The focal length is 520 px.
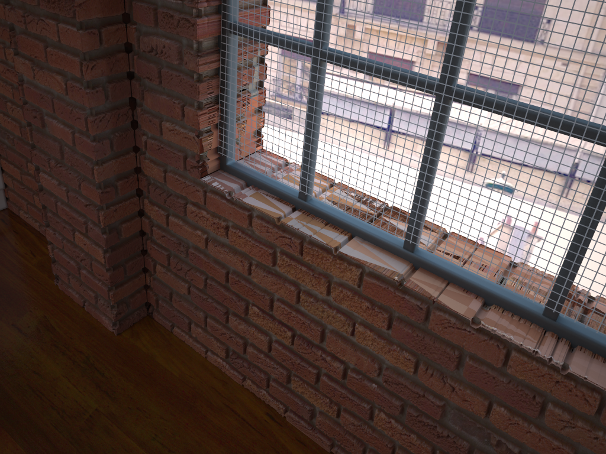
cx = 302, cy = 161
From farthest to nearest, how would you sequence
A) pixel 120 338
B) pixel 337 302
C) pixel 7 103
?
pixel 7 103 > pixel 120 338 > pixel 337 302

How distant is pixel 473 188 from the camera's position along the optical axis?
479 cm

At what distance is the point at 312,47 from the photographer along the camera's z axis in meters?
1.13

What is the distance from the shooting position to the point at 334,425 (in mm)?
1451

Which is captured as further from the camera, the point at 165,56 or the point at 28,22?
the point at 28,22

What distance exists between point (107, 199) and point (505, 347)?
45.4 inches

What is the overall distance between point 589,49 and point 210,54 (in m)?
3.59

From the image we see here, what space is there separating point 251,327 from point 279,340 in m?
0.10

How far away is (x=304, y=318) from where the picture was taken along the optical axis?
137 cm

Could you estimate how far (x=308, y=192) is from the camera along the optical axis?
1.32 metres

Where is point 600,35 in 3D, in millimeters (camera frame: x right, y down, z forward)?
(2210, -934, 3862)

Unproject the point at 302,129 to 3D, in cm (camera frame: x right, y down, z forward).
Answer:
(-1, -33, 542)

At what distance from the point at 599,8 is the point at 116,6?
12.0ft

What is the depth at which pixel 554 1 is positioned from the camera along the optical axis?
3.91m

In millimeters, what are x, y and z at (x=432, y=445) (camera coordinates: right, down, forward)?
(311, 681, 1248)

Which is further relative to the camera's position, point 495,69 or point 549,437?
point 495,69

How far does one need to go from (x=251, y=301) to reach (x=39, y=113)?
2.87 ft

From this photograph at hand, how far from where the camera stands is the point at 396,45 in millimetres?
4599

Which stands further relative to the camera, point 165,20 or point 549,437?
point 165,20

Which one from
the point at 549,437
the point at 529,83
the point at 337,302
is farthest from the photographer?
the point at 529,83

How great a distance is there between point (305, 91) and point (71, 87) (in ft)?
12.7

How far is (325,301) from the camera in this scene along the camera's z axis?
4.30 feet

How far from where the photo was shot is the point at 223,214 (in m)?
1.42
